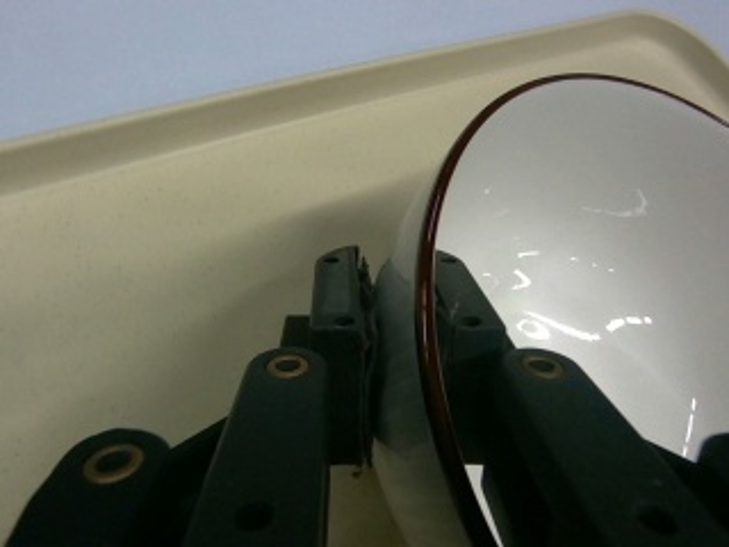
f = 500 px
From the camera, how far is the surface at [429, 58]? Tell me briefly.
It's 18.4 cm away.

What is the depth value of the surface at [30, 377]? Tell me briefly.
Approximately 10.9 cm.

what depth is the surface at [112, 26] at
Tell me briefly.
16.8 cm, roughly.

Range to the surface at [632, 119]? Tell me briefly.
Depth: 13.9 cm.

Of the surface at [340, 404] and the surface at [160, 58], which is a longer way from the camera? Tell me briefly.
The surface at [160, 58] is the more distant one.

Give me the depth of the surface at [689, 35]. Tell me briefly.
24.4 cm.

